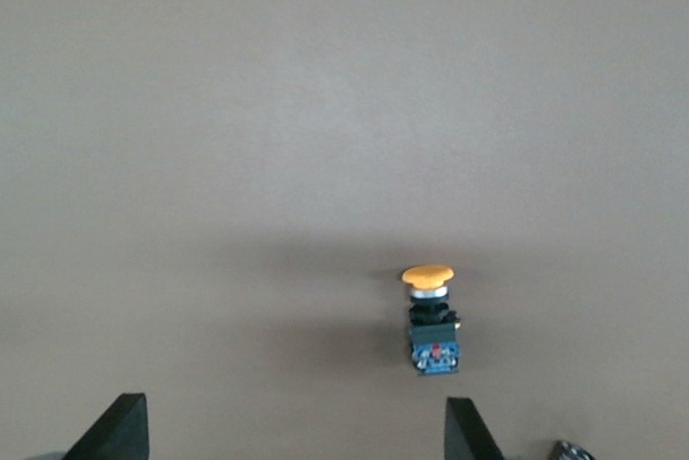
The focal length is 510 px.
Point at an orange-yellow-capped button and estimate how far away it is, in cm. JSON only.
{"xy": [432, 275], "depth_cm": 39.3}
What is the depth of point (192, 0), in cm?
40.1
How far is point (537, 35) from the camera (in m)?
0.389
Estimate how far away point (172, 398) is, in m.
0.433
